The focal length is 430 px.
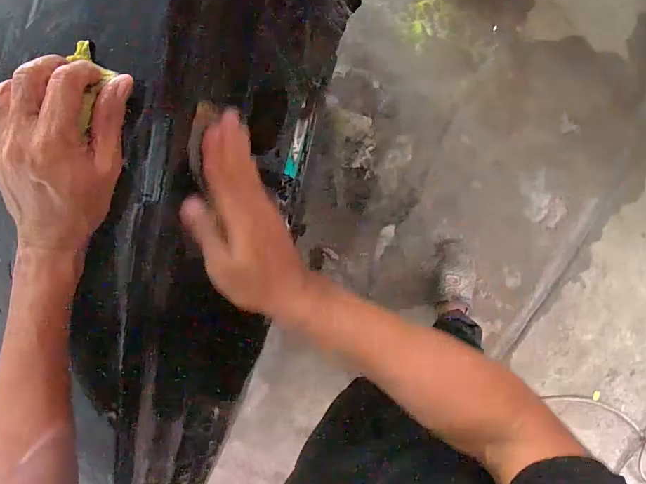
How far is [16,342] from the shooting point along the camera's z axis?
0.797 feet

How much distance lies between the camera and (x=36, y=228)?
240mm

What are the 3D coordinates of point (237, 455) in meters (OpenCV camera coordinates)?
(-0.392, 0.950, 1.755)

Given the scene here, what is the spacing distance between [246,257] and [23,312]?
0.18 metres

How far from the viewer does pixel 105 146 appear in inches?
9.82

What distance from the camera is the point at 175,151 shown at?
0.31 meters

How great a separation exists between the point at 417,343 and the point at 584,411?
4.566 feet

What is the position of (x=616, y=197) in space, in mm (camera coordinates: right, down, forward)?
(849, -168, 1055)

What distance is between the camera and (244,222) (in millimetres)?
342

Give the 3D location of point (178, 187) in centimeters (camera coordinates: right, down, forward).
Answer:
(-10.7, -4.3, 31.1)

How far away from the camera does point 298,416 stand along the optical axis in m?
1.49

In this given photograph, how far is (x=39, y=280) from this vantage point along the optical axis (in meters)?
0.24

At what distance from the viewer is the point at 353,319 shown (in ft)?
1.13

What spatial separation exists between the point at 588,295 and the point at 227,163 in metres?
1.20

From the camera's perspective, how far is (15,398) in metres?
0.23

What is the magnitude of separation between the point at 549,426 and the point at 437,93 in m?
1.04
